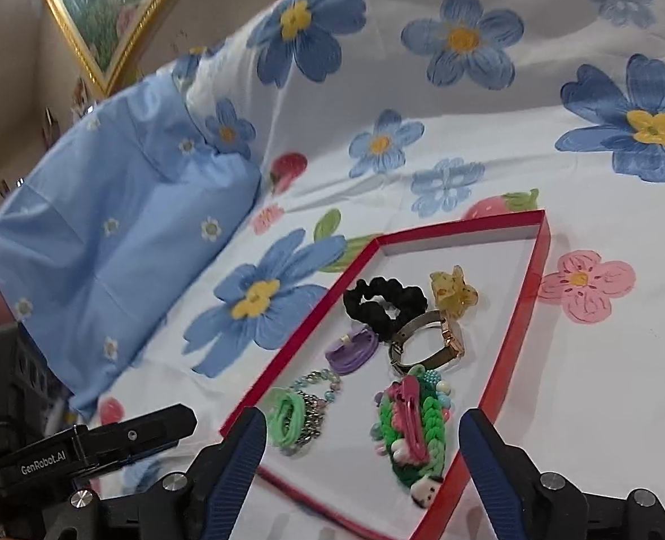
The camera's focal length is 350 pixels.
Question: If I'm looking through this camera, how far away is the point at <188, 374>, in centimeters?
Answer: 40.5 centimeters

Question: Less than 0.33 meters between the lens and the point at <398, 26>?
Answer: no

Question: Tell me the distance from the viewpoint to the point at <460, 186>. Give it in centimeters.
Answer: 42.1 centimeters

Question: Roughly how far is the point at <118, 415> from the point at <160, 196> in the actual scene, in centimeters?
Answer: 53.7 centimeters

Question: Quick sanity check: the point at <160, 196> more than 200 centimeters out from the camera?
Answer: no

